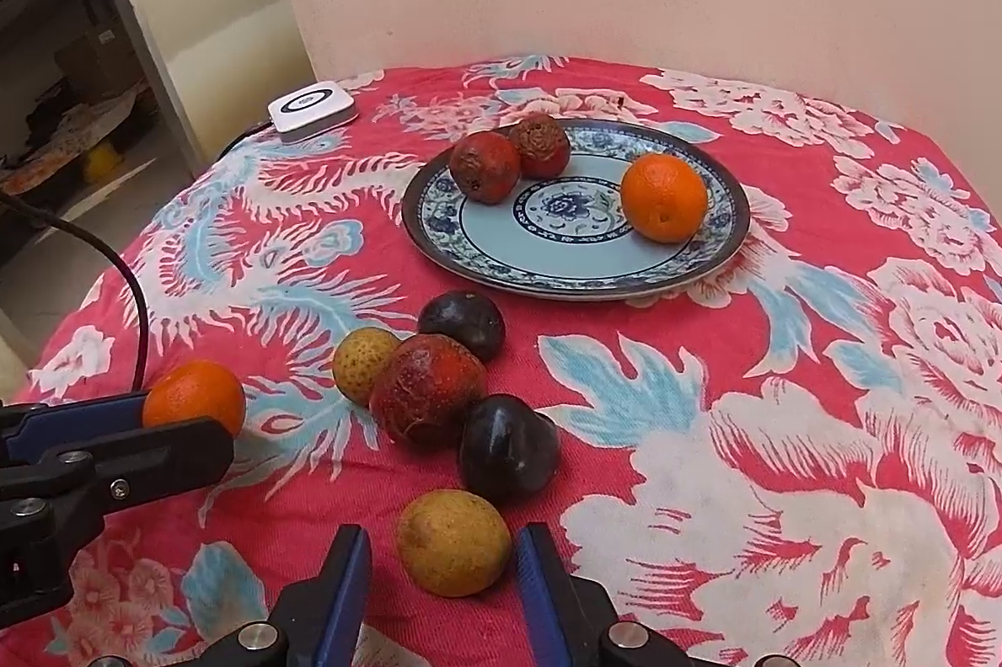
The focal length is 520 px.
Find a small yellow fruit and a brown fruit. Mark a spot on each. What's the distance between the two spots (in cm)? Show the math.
Small yellow fruit: pixel (452, 540), depth ≈ 11.3 cm
Brown fruit: pixel (428, 384), depth ≈ 13.1 cm
Offset across the image ≈ 3.6 cm
Depth offset = 13.1 - 11.3 = 1.8 cm
Total distance = √(offset across the image² + depth offset²) = √(3.6² + 1.8²) = 4.0 cm
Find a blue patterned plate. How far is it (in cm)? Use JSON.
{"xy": [559, 240], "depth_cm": 19.7}
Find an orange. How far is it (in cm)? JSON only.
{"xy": [662, 190], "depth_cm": 16.5}
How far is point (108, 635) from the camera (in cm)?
12.9
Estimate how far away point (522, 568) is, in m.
0.113
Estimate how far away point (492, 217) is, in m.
0.213
